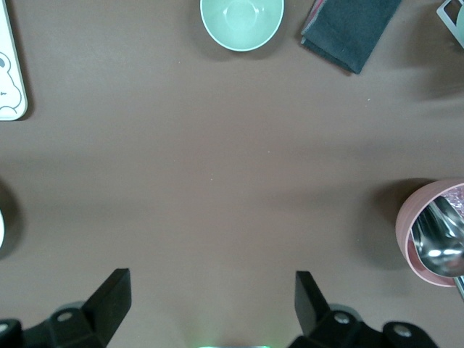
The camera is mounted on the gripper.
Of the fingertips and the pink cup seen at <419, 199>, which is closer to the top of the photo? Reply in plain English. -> The pink cup seen at <419, 199> is nearer the top of the photo than the fingertips.
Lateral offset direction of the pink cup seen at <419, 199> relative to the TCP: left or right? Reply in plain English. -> The pink cup seen at <419, 199> lies to the gripper's right.
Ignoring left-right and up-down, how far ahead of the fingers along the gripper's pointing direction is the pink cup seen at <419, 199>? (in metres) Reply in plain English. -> Projected onto the approach axis, the distance from the fingertips to the pink cup seen at <419, 199> comes to 0.299 metres.
